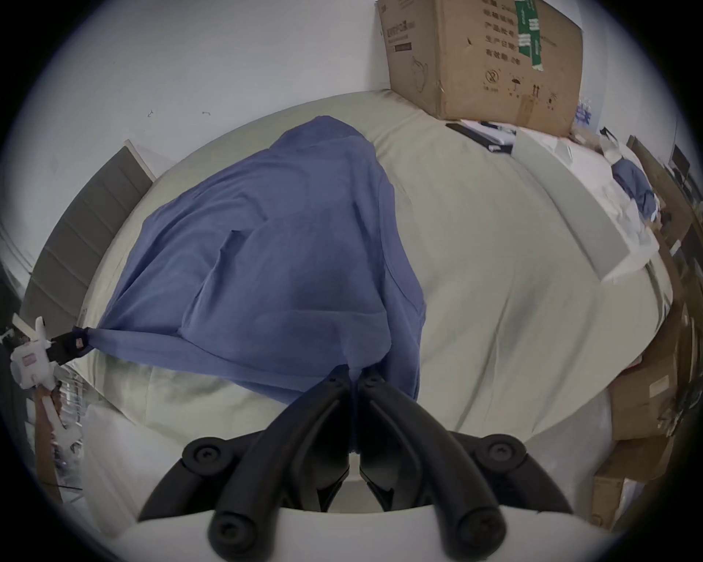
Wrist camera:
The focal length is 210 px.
[request] What margin of depth does the point at <457, 202> have over the point at <527, 273>? A rough figure will do.
[reply] 6 centimetres
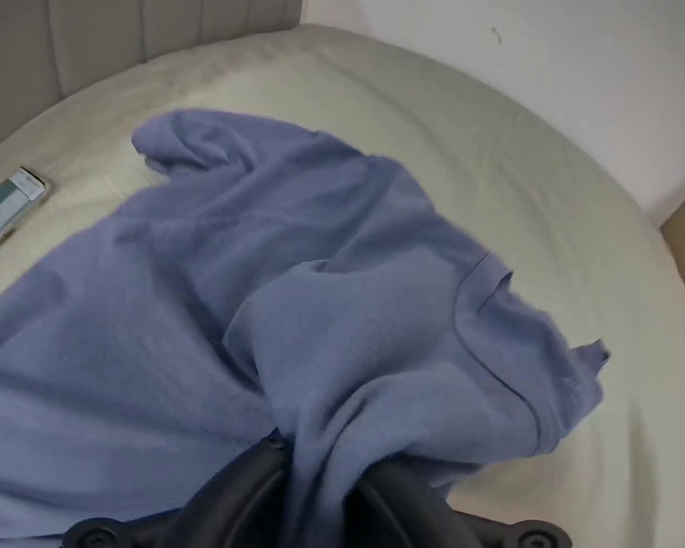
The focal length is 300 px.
[request] What margin of depth does the point at <532, 150> have over the point at <275, 502>? A rough figure will do.
[reply] 38 centimetres
